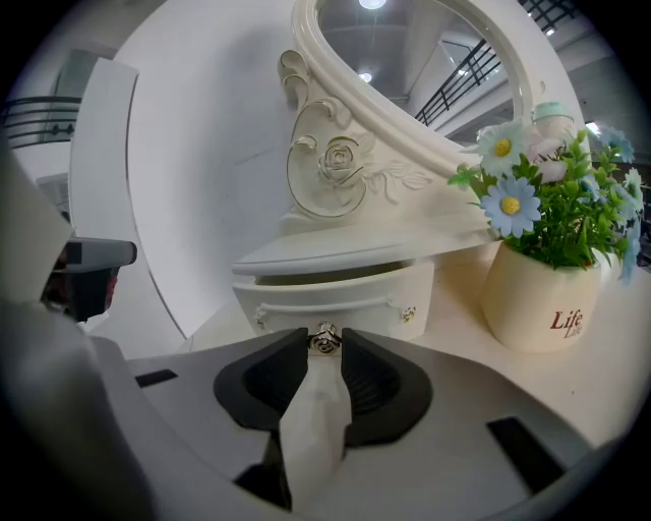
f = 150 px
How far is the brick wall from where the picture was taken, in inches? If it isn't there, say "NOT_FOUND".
NOT_FOUND
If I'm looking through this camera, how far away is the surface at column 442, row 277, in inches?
7.4 inches
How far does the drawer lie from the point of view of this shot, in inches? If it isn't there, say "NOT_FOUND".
4.2 inches
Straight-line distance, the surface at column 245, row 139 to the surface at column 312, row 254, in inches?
11.6 inches
